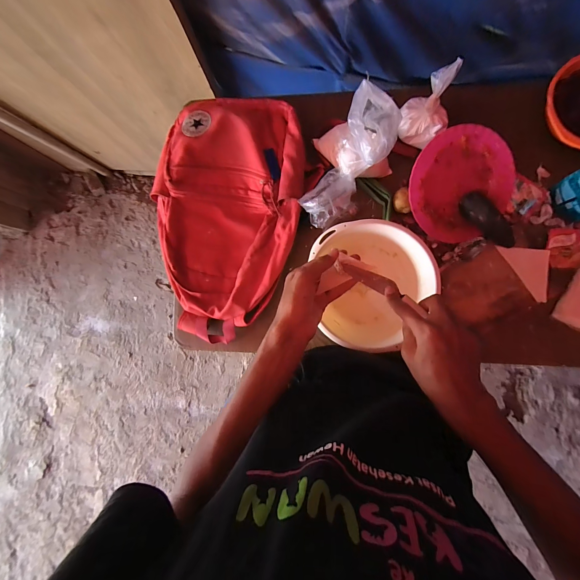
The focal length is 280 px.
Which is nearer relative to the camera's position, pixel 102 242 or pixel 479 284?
pixel 479 284

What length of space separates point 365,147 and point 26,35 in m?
0.970

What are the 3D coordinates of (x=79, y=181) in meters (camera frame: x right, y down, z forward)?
(-1.172, -0.606, 1.585)

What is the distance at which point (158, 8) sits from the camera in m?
0.688

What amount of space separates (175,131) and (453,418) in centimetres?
73.7

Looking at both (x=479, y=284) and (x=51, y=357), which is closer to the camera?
(x=479, y=284)

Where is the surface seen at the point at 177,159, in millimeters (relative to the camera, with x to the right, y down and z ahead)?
(-243, -281, 614)

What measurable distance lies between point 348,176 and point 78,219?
1.606m

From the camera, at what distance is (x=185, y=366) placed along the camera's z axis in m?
1.454

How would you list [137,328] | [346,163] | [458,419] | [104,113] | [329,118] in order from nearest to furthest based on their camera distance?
[458,419] → [346,163] → [329,118] → [104,113] → [137,328]

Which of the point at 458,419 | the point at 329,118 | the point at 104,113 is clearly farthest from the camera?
the point at 104,113

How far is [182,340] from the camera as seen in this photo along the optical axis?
0.674 m

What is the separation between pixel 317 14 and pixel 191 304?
2.501ft

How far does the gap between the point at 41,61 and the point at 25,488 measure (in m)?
1.957

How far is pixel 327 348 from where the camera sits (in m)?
0.468

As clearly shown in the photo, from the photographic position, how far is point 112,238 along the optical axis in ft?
5.045

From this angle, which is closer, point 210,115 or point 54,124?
point 210,115

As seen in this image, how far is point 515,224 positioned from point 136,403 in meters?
1.704

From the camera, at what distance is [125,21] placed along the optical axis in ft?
2.329

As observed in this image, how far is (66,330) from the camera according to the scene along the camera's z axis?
60.57 inches

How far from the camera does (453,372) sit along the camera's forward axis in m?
0.312

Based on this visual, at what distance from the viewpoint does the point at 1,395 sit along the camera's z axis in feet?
5.027

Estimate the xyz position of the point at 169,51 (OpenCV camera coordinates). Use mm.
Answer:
(-334, -664, 790)
